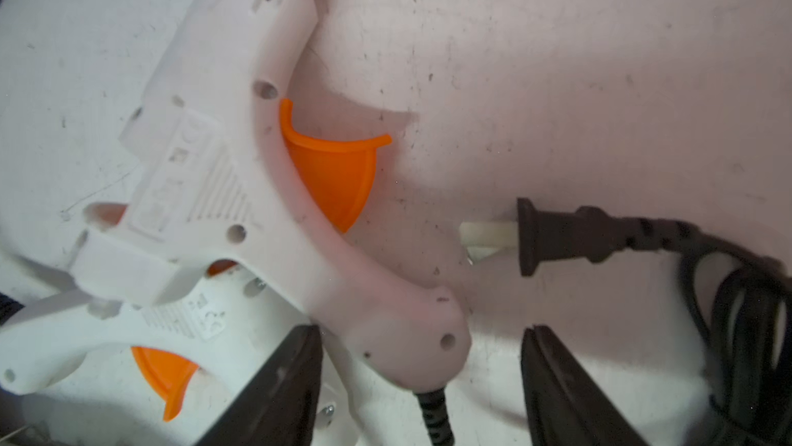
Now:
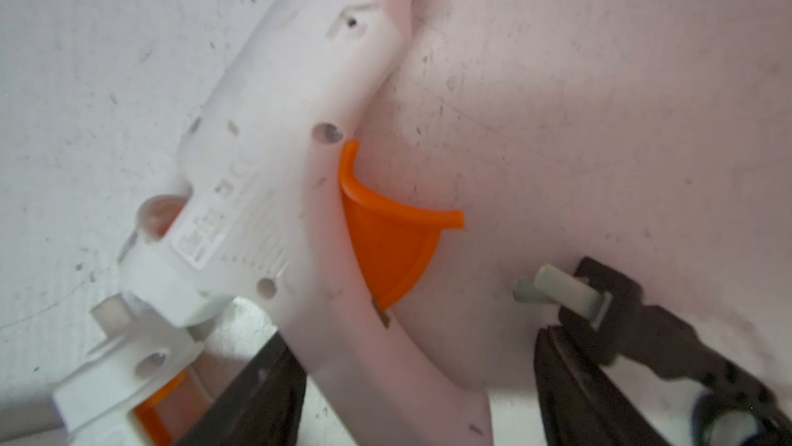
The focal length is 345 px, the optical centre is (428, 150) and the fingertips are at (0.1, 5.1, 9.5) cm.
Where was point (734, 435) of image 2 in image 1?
[717, 276]
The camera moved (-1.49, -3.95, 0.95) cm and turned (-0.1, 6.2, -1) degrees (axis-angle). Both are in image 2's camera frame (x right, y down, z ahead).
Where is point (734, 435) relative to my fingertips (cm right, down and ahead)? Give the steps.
In image 1: (717, 276)
Lens distortion: small
With the camera's turn undone = (717, 276) rotated by (0.1, -6.2, 1) degrees = (656, 270)
Parallax in y = 270 - 435 = -165 px
Pixels from centre = 270 - 150 = 120 px
Depth = (focal length × move down - pixels from centre × move ahead) / parallax = (345 × (-3.95) - 120 × 0.95) / (-165) = (-1362.75 - 114) / (-165) = -1476.75 / (-165) = 8.9 cm
Right of the camera ≈ 8.0 cm
Down from the camera ≈ 6.9 cm
From the fingertips = (right, down, depth) - fingertips = (8.0, 6.9, 8.9) - (0.1, 5.1, 9.5) = (7.9, 1.8, -0.6) cm
Between the fingers? no
